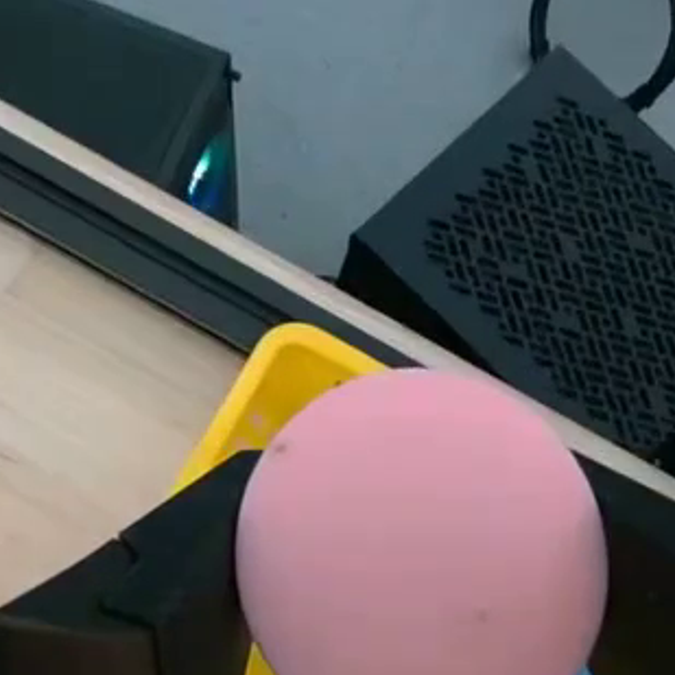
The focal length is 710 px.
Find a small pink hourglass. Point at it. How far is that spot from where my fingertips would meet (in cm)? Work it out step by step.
Where the fingertips would meet: at (403, 484), depth: about 10.9 cm
Small pink hourglass: at (420, 534), depth: about 8.1 cm
Ahead = object depth - fingertip depth = 8.1 - 10.9 = -2.8 cm
Right of the fingertips: about -0.1 cm
Down from the fingertips: about 0.1 cm
Straight-line distance = sqrt(ahead^2 + right^2 + down^2) = sqrt((-2.8)^2 + (-0.1)^2 + 0.1^2) = 2.8 cm
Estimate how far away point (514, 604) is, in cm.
8.0
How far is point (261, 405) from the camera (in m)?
0.150
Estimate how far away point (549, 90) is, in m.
0.553
